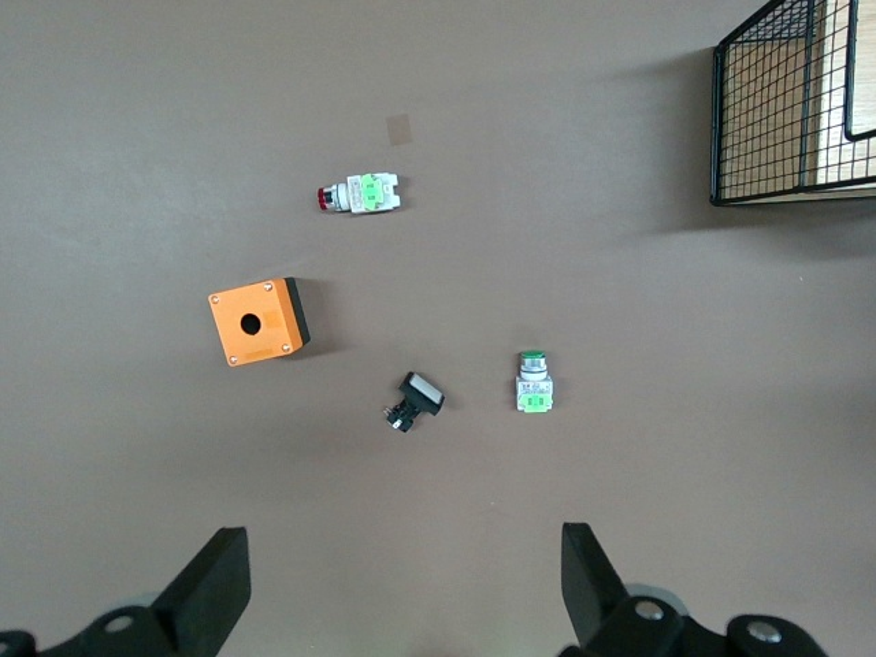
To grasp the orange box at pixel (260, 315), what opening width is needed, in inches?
3.3in
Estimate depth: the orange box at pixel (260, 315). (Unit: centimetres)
53.1cm
